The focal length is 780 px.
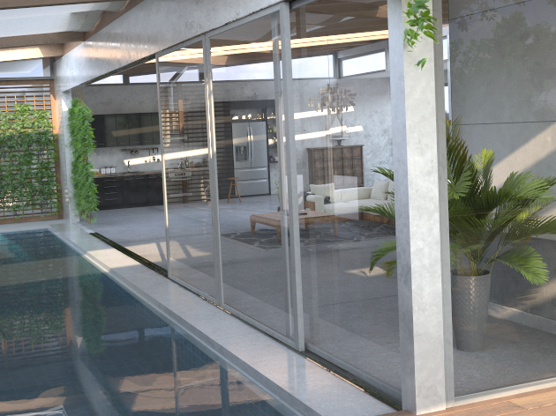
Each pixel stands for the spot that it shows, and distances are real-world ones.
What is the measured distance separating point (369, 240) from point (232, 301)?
259 cm

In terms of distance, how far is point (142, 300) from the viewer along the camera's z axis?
8583 millimetres

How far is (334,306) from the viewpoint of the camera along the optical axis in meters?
5.80

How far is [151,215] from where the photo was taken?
16.9 m

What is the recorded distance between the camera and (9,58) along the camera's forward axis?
1501cm

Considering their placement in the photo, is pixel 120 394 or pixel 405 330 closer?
pixel 405 330

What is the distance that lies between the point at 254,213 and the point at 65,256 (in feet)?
20.0

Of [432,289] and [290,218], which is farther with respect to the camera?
[290,218]

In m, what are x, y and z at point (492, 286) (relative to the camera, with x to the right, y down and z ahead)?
(1.33, 0.48, 5.00)

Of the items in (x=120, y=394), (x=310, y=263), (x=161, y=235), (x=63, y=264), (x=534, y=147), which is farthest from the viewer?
(x=161, y=235)

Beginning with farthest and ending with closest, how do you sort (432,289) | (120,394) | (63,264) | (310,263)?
(63,264), (310,263), (120,394), (432,289)

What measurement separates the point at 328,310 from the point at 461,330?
122 cm

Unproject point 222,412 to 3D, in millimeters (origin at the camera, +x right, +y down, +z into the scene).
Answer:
(-362, 1335, 5129)

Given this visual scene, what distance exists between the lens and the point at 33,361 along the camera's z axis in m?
6.40

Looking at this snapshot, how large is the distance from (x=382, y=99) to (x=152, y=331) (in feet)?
11.3

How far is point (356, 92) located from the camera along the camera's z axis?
17.2ft

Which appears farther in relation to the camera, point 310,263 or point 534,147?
point 310,263

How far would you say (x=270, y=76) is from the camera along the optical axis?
628cm

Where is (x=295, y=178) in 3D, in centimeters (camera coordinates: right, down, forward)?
(13, -23, 609)

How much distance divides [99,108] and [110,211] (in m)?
2.70

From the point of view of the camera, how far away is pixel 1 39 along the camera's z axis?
1267 cm

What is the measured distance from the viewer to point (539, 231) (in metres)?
5.12

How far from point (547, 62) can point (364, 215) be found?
1503 mm
